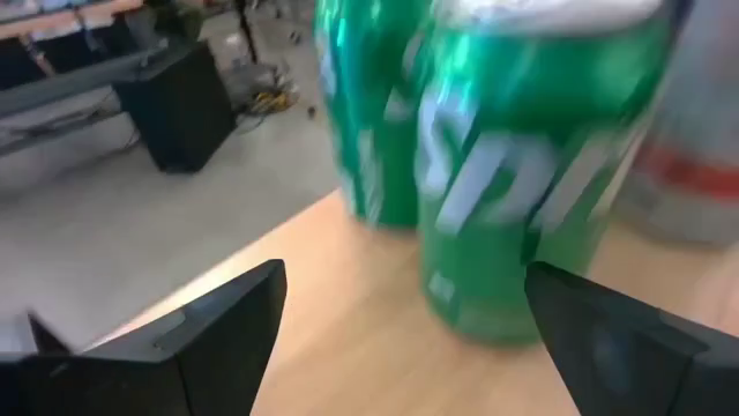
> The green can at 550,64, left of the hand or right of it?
Right
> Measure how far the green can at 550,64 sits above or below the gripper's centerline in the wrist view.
5.8 centimetres up
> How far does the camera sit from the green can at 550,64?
Approx. 7.9 centimetres
